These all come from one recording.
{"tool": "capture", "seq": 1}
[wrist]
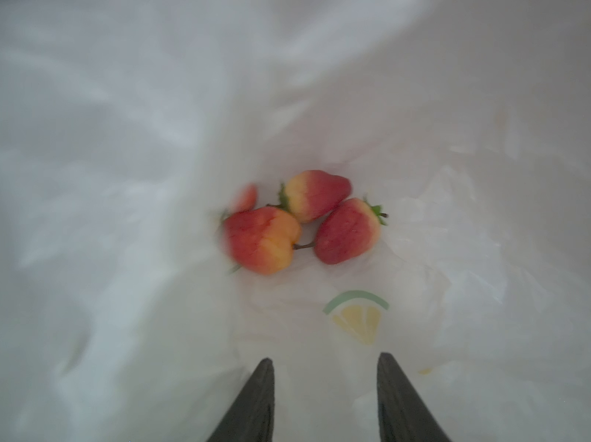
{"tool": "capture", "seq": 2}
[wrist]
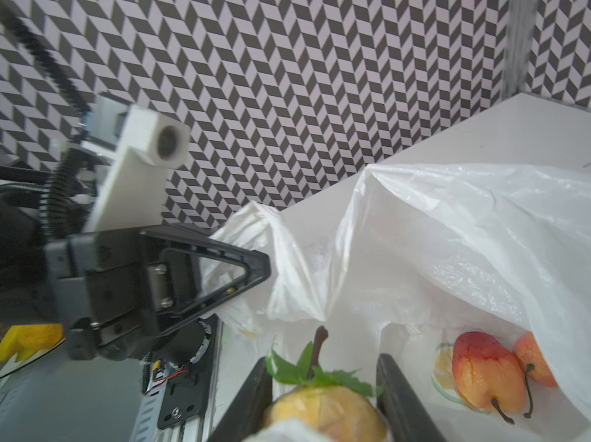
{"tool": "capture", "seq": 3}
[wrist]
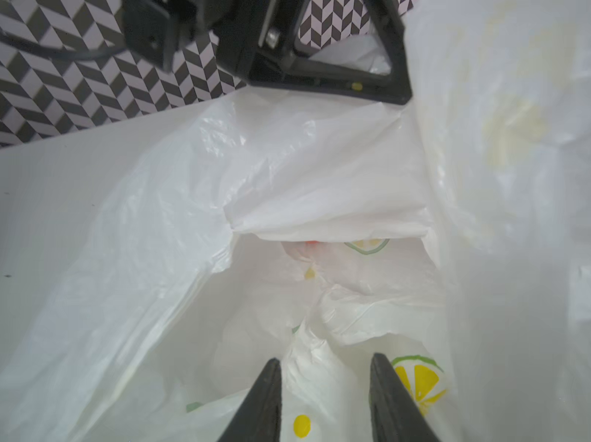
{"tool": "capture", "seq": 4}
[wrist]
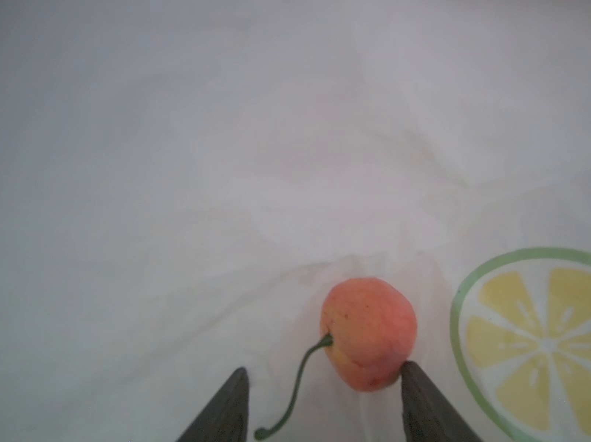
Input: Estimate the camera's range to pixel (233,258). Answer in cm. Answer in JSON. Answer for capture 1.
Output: {"value_cm": 23.4}
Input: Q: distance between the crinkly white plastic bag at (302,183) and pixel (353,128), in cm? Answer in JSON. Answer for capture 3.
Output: {"value_cm": 3.3}
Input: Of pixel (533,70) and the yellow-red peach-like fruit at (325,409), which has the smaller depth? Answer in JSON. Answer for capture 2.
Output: {"value": "yellow-red peach-like fruit at (325,409)"}
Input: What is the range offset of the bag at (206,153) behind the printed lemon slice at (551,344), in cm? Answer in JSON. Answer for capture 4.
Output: {"value_cm": 13.8}
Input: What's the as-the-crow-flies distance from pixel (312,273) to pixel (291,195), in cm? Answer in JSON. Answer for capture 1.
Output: {"value_cm": 7.6}
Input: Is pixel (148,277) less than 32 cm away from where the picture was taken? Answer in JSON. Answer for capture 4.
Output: {"value": true}
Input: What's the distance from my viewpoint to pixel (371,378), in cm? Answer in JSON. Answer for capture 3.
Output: {"value_cm": 8.1}
